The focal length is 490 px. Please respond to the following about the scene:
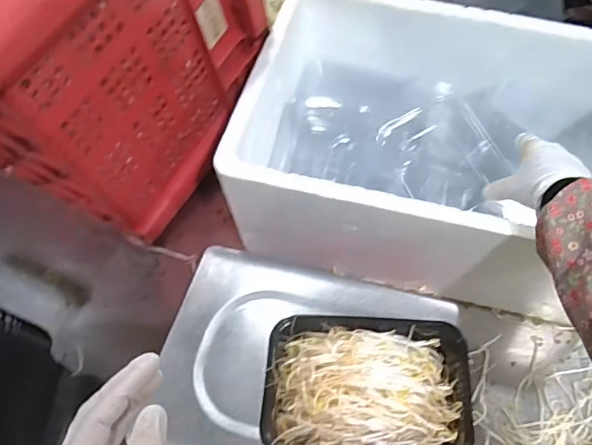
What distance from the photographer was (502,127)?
629 mm

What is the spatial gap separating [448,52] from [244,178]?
1.118ft

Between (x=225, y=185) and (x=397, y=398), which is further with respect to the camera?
(x=225, y=185)

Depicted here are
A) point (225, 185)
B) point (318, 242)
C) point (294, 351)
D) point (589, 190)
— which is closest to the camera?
point (589, 190)

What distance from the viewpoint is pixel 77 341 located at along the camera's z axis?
2.122 feet

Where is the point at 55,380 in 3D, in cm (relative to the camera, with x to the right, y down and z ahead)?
(-28.3, 19.0, 61.9)

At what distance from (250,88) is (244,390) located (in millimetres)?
326

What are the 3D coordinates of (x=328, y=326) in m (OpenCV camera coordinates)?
(0.032, 0.099, 0.465)

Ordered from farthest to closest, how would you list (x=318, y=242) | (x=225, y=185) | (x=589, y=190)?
(x=318, y=242), (x=225, y=185), (x=589, y=190)

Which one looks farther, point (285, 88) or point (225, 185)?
point (285, 88)

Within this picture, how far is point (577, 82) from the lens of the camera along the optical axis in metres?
0.612

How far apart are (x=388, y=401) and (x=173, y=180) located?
1.397 ft

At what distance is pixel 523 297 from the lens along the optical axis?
61.2 centimetres

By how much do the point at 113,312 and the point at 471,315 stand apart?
46.6 cm

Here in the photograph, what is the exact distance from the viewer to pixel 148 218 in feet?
2.229

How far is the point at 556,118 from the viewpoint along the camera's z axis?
25.50 inches

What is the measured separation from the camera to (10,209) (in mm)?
761

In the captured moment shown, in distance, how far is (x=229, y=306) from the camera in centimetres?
55.3

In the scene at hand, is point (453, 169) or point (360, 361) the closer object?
point (360, 361)

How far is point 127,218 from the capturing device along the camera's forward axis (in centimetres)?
65.7

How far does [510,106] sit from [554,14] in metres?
0.188

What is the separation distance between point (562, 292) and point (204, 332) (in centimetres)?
35.6

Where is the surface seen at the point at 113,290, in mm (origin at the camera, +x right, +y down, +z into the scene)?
(-239, 91, 685)
